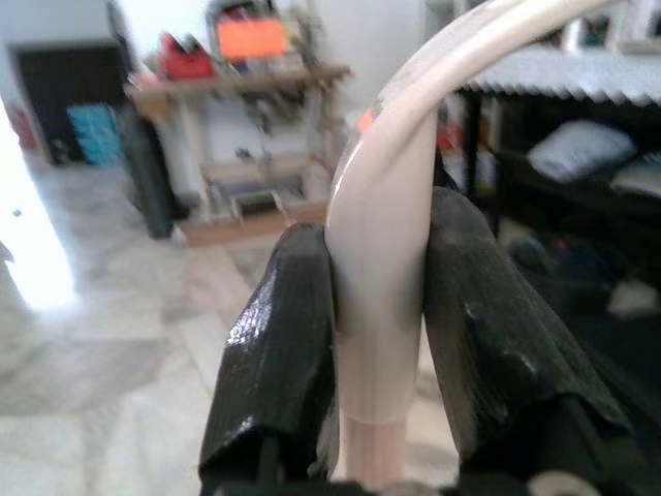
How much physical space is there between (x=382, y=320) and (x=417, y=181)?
0.03 meters

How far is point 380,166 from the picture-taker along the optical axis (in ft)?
0.23

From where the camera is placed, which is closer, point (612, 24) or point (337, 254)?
point (337, 254)

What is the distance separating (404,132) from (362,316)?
0.124ft

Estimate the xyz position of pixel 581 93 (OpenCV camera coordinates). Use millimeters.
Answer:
(742, -435, 1232)

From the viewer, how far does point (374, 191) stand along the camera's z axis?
7.2 cm

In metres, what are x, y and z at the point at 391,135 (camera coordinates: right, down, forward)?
(0.010, -0.017, 0.066)

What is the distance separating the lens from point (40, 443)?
3.207 feet

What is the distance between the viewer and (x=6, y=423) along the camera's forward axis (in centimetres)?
103.5

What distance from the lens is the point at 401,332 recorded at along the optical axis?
0.09 meters

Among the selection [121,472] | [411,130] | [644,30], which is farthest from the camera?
[644,30]

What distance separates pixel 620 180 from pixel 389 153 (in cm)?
120.2

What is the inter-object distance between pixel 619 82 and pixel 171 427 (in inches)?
57.56

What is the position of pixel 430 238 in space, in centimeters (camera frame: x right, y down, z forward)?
(1.9, 0.0, 7.9)

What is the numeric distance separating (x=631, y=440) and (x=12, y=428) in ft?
4.38

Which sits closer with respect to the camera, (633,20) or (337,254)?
(337,254)

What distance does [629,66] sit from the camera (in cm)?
110.2

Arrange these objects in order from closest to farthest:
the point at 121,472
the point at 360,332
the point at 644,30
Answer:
1. the point at 360,332
2. the point at 121,472
3. the point at 644,30

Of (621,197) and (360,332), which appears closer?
(360,332)

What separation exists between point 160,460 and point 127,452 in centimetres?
8.7

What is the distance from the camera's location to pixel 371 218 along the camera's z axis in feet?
0.24

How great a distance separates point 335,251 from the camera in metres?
0.08

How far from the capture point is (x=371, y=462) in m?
0.11
